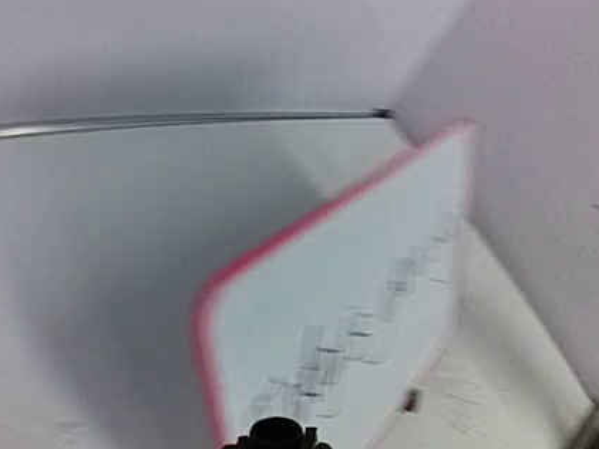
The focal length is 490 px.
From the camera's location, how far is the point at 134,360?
0.439 m

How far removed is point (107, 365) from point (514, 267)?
28.52 inches

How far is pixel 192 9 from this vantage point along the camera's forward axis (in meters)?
0.585

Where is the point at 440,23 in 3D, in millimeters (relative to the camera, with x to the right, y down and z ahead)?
(280, -394, 873)

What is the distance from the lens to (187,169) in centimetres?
63.8

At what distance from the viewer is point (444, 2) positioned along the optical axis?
33.26 inches

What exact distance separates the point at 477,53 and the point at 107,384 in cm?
80.7

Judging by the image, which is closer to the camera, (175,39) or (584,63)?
(175,39)

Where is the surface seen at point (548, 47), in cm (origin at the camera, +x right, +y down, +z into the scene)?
(43.3, -30.2, 72.5)

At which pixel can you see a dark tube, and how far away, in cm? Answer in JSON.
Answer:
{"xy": [275, 438], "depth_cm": 9.0}

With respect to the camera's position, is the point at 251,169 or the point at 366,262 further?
the point at 251,169

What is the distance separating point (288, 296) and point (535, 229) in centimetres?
69.7

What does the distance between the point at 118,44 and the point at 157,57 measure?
67mm

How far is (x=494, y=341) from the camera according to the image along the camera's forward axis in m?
0.714

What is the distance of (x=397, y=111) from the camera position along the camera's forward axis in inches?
38.50

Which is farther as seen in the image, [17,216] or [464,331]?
[464,331]

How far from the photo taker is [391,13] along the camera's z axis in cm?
80.5

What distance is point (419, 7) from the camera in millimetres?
820
